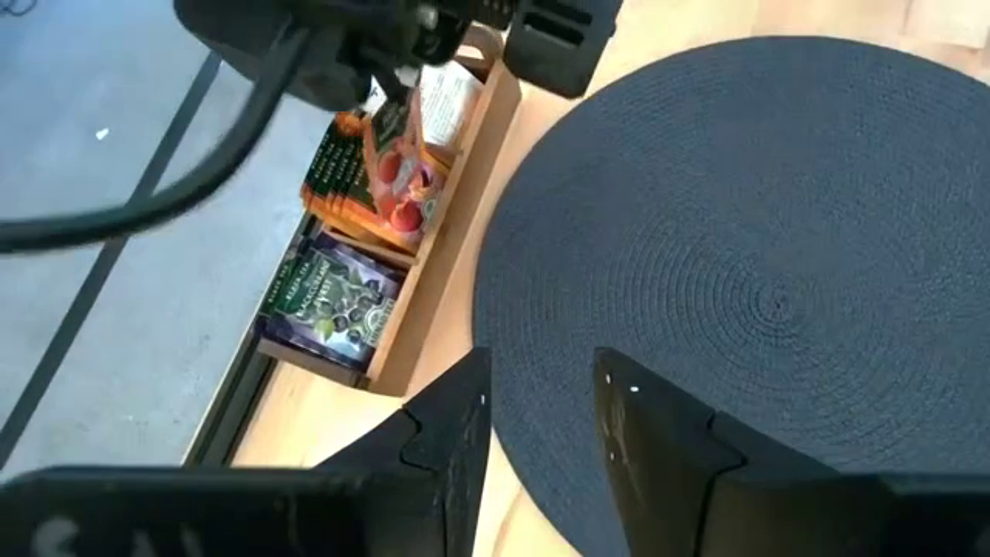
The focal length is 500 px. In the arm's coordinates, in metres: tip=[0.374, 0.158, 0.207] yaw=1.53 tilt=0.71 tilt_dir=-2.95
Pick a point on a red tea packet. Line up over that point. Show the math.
Red tea packet: at (406, 170)
Spot straight below the gripper: (583, 429)
Offset right in the image ≈ -0.094 m
Offset up in the image ≈ 0.145 m
Image right, in the arm's axes = (cos(yaw), sin(yaw)) = (cos(1.53), sin(1.53)) = (0.041, 0.999)
Image up, in the arm's axes = (-sin(yaw), cos(yaw)) = (-0.999, 0.041)
Move = offset right · image right + offset up · image up = -0.094 · (0.041, 0.999) + 0.145 · (-0.999, 0.041) = (-0.149, -0.088) m
Goal = tip + move = (0.374, 0.158) + (-0.149, -0.088) = (0.225, 0.070) m
Distance to move = √((-0.149)² + (-0.088)²) = 0.173 m
Lined up already (within 0.02 m)? 0.173 ≥ 0.02, so no
